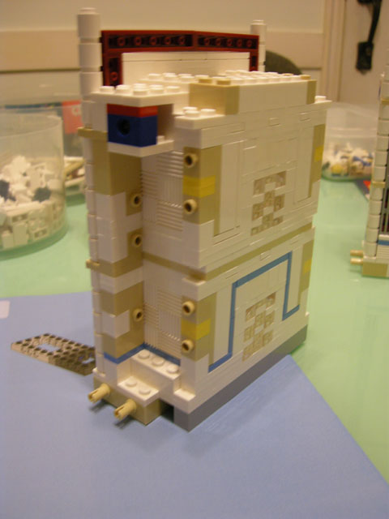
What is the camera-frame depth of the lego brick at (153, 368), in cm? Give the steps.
Edges: (132, 359), (178, 382)
True size across the view ≈ 2.1 cm
Size in pixels = √((178 − 132)² + (382 − 359)²) = 51 px
Focal length ≈ 540 px
Distance from the camera = focal length × true size / size in pixels = 540 × 2.1 / 51 = 22.2 cm
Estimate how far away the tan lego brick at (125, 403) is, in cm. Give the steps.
Edges: (88, 394), (159, 416)
True size across the view ≈ 3.2 cm
Size in pixels = √((159 − 88)² + (416 − 394)²) = 74 px
Distance from the camera = focal length × true size / size in pixels = 540 × 3.2 / 74 = 23.4 cm
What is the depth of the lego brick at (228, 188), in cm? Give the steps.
Edges: (231, 142), (228, 231)
True size across the view ≈ 3.2 cm
Size in pixels = √((231 − 228)² + (231 − 142)²) = 89 px
Distance from the camera = focal length × true size / size in pixels = 540 × 3.2 / 89 = 19.4 cm
